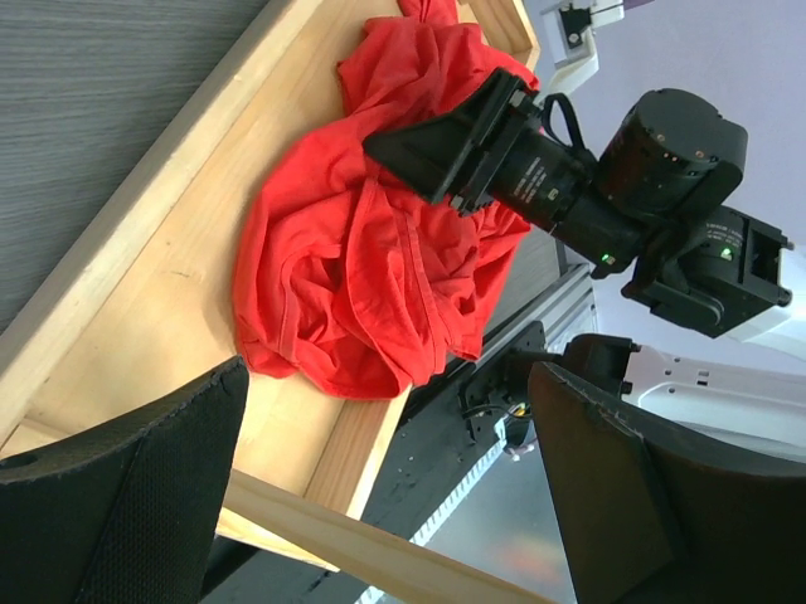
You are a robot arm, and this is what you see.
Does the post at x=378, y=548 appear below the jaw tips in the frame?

Yes.

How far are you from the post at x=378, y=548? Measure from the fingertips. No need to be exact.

7 cm.

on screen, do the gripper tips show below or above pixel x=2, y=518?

Above.

